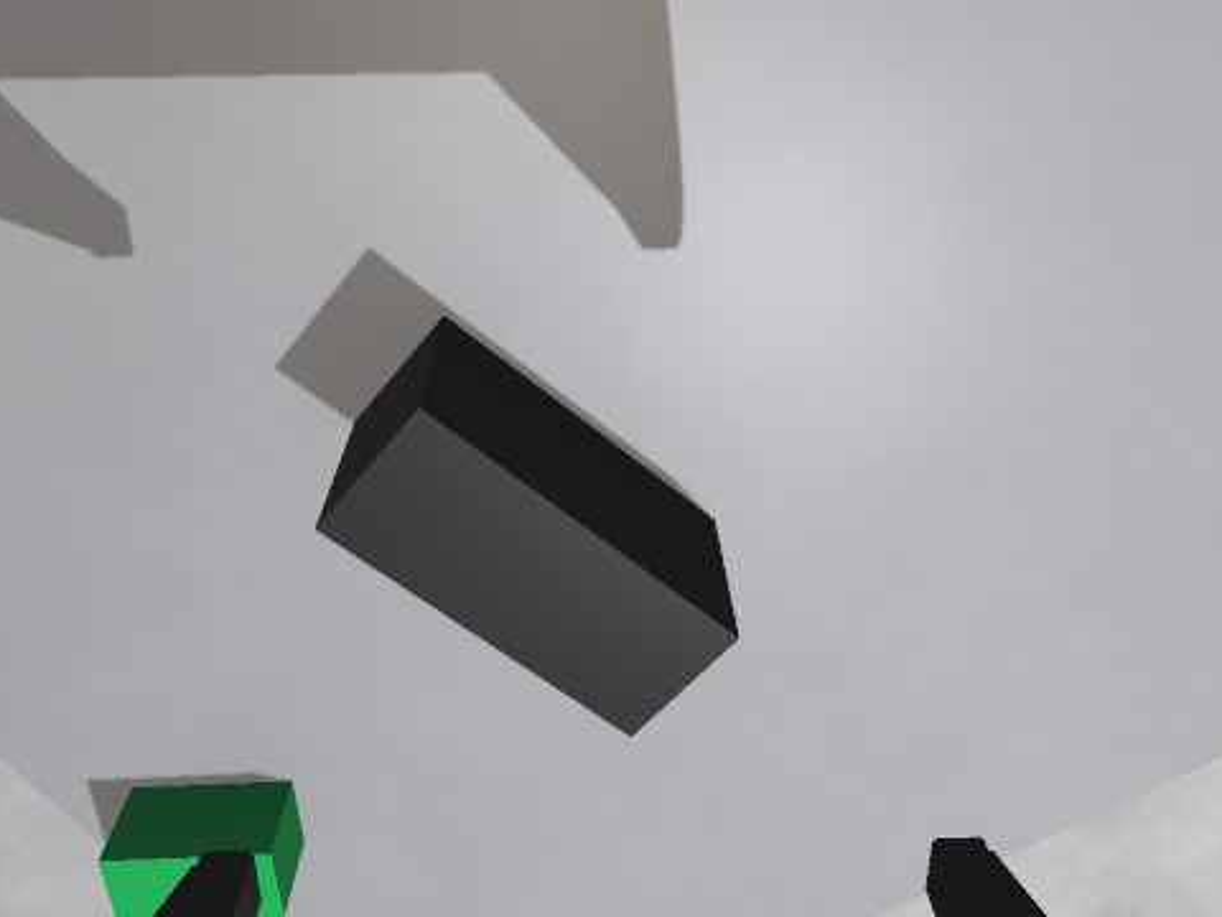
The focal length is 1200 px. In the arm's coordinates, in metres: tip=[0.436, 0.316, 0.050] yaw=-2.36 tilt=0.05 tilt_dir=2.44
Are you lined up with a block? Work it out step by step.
Block: at (533, 531)
Going straight down, the gripper lands at: (584, 416)
Gap right in the image ≈ -0.011 m
Gap up in the image ≈ -0.002 m
Image right, in the arm's axes = (cos(yaw), sin(yaw)) = (cos(-2.36), sin(-2.36)) = (-0.710, -0.704)
Image up, in the arm's axes = (-sin(yaw), cos(yaw)) = (0.704, -0.710)
Move = gap right * image right + gap up * image up = -0.011 * (-0.710, -0.704) + (-0.002) * (0.704, -0.710) = (0.006, 0.009) m
New position = tip + move = (0.436, 0.316) + (0.006, 0.009) = (0.442, 0.325) m
Distance to move = sqrt(0.006^2 + 0.009^2) = 0.011 m
Lined up (within 0.02 m)? 0.011 < 0.02, so yes
